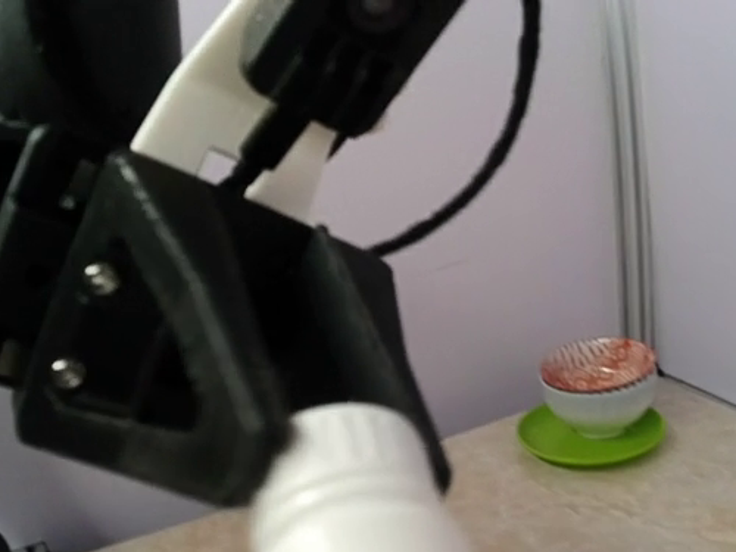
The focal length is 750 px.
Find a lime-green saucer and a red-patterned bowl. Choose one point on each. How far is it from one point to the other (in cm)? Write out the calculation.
Lime-green saucer: at (546, 437), depth ≈ 76.9 cm
Red-patterned bowl: at (586, 367), depth ≈ 80.0 cm
Difference in the image plane ≈ 8.8 cm
Depth difference = 80.0 − 76.9 = 3.1 cm
Straight-line distance = √(difference in the image plane² + depth difference²) = √(8.8² + 3.1²) = 9.3 cm
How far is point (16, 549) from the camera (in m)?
0.694
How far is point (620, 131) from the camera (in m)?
0.862
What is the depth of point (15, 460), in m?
0.675
